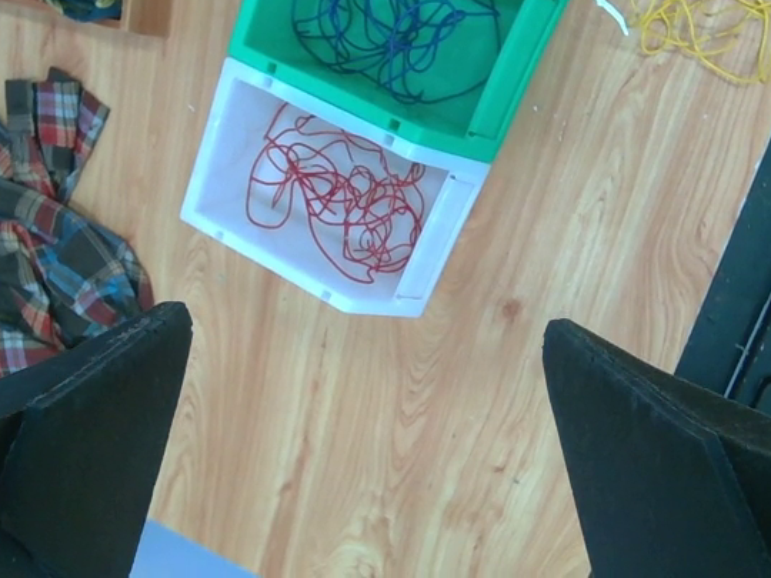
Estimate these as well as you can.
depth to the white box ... 0.423 m.
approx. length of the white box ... 0.184 m.
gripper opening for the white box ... 0.118 m.
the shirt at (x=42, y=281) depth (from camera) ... 0.582 m.
